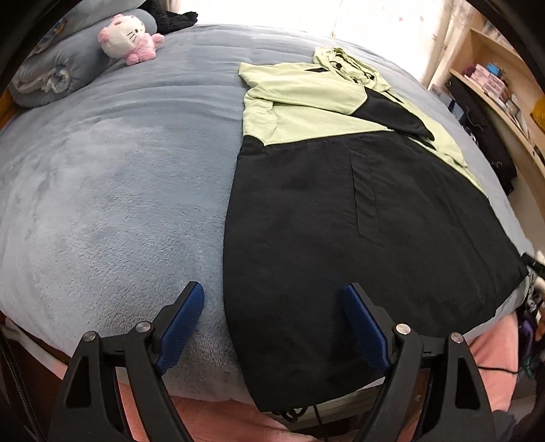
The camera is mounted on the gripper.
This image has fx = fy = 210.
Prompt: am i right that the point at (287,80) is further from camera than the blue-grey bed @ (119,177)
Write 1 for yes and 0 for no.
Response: 1

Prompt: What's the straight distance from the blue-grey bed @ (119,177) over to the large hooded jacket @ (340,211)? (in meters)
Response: I'd say 0.215 m.

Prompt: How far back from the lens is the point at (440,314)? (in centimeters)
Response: It's roughly 12.3 cm from the lens.

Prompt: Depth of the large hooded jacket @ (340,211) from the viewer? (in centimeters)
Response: The camera is 16.1 cm from the large hooded jacket @ (340,211).

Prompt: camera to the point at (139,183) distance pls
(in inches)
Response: Approximately 6.6 in.

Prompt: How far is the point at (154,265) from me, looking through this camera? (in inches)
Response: 5.4 in.

